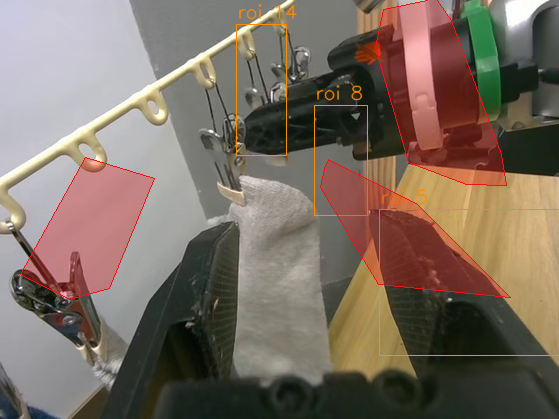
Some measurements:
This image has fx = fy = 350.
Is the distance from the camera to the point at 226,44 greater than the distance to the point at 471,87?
yes
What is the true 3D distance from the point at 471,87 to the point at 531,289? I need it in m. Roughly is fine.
0.30m
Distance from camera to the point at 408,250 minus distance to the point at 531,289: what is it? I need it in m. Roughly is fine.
-0.27m
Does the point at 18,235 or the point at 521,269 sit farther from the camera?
the point at 521,269
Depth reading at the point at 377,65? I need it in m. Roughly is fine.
0.16m
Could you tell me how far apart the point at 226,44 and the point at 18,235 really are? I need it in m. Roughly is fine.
0.13m
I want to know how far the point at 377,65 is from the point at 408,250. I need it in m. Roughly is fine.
0.11m
